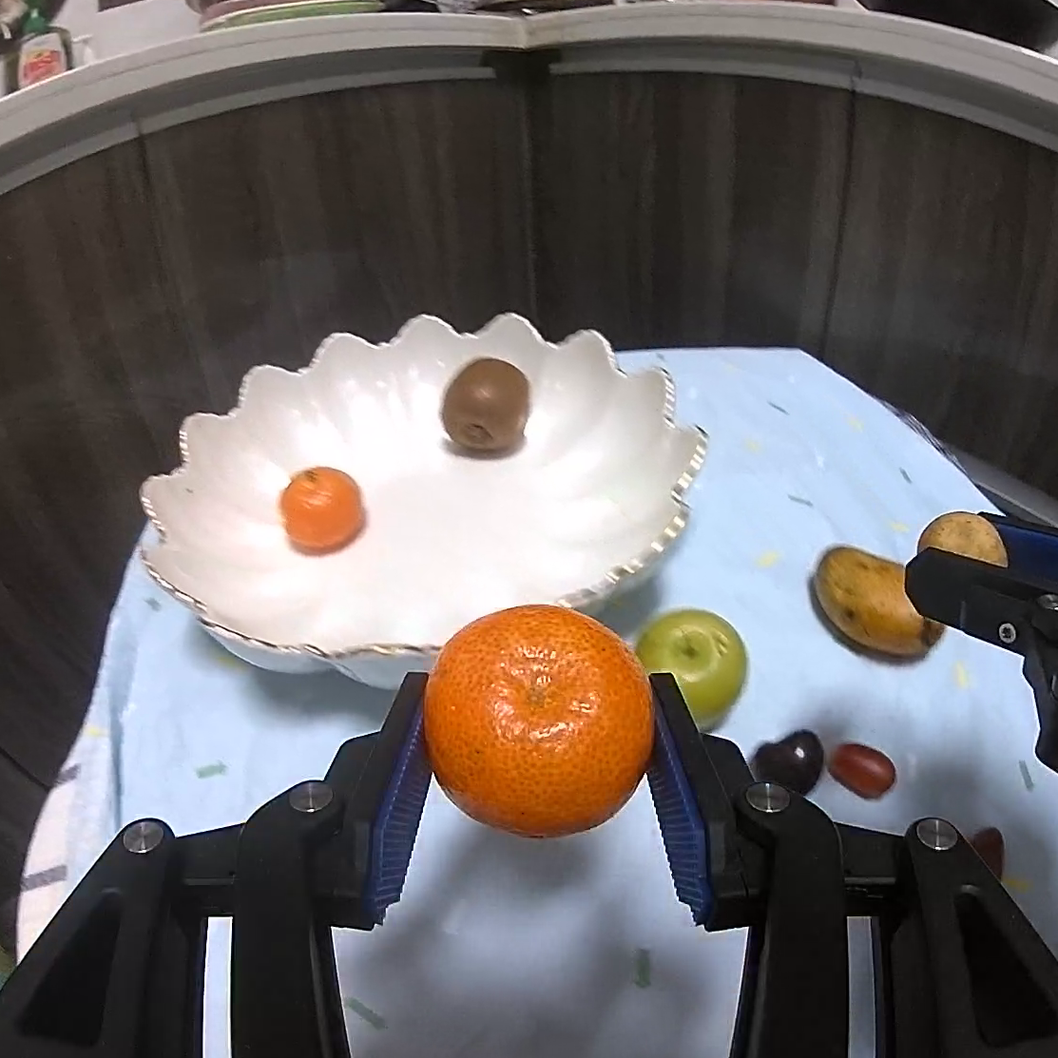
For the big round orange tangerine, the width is 40 mm.
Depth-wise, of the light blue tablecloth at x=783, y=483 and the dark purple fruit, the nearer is the dark purple fruit.
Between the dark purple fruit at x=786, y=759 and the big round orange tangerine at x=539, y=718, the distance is 143 mm.
